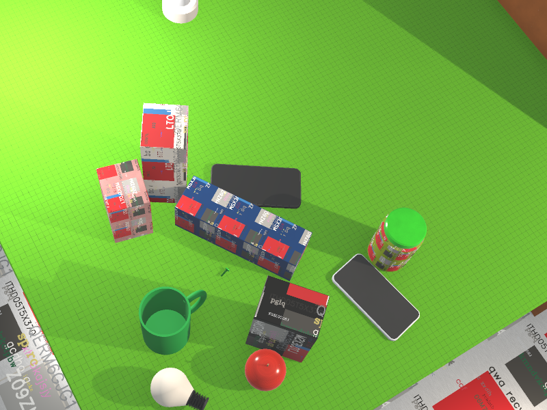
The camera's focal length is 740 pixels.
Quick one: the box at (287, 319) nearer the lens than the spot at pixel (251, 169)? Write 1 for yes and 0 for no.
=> 1
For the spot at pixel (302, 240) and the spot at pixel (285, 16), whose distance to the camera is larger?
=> the spot at pixel (285, 16)
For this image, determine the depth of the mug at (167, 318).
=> ~117 centimeters
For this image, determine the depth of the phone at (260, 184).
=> ~128 centimeters
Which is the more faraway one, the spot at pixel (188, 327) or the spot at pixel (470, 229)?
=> the spot at pixel (470, 229)
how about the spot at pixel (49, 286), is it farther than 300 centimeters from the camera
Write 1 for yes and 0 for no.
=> 0
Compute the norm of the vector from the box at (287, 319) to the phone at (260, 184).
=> ~32 centimeters
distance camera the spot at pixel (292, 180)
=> ~129 centimeters
